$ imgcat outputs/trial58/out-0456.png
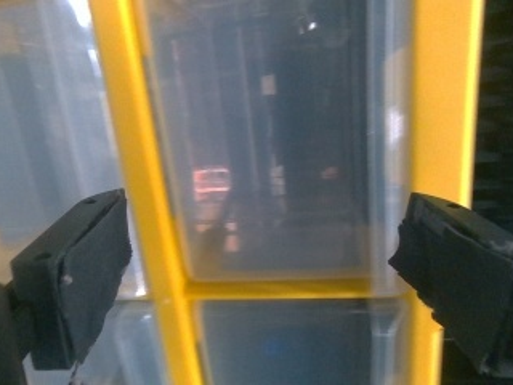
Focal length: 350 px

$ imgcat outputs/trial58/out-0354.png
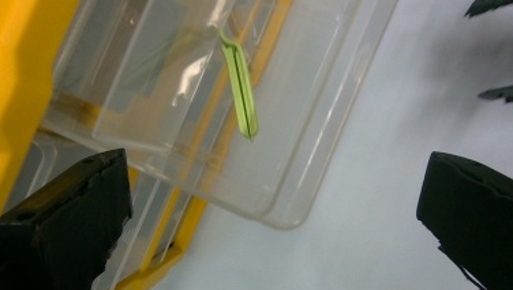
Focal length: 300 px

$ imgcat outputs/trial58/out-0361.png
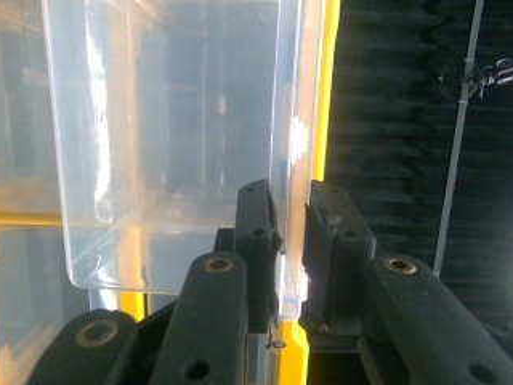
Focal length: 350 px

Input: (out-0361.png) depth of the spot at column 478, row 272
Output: about 255.5 centimeters
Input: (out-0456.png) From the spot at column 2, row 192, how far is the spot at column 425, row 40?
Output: about 16.2 centimeters
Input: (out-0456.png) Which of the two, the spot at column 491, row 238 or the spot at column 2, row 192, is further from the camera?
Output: the spot at column 2, row 192
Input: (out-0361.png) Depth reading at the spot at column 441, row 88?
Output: about 218.6 centimeters
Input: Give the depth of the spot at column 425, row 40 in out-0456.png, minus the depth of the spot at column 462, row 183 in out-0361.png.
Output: -226.3 centimeters
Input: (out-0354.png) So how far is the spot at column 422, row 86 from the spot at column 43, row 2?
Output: about 39.8 centimeters
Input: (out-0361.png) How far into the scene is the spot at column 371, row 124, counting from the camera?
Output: about 223.3 centimeters
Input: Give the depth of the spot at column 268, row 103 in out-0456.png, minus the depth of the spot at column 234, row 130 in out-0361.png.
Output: -7.9 centimeters
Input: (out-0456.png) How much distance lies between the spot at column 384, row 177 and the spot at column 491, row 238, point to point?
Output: about 4.5 centimeters
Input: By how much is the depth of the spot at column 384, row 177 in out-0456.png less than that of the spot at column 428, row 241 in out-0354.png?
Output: 24.4 centimeters
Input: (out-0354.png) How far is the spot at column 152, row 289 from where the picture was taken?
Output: about 38.6 centimeters
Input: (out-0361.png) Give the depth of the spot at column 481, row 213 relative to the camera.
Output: about 243.8 centimeters
